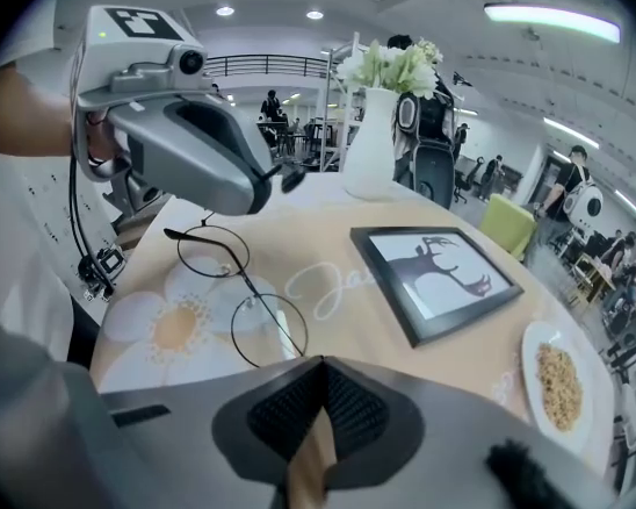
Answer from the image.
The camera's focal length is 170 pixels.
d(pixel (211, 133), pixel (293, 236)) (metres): 0.142
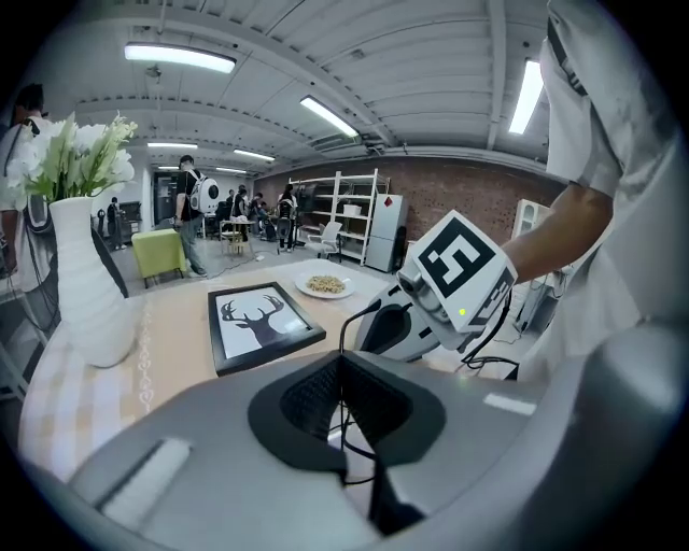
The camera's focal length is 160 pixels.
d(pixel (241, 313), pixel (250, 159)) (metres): 6.170
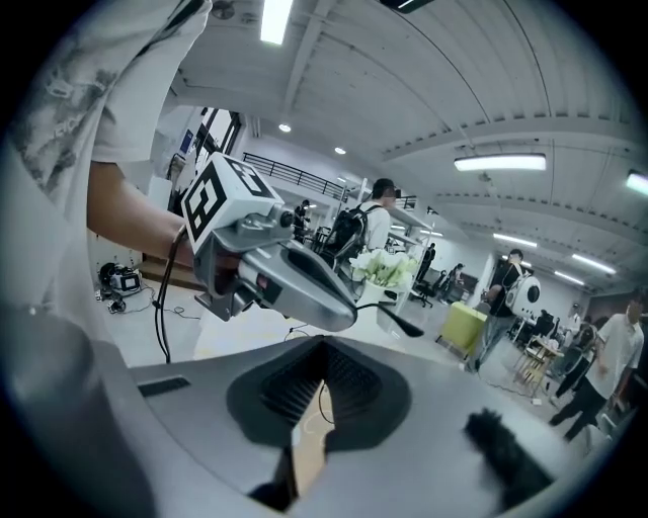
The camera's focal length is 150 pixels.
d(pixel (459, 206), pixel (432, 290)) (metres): 2.248
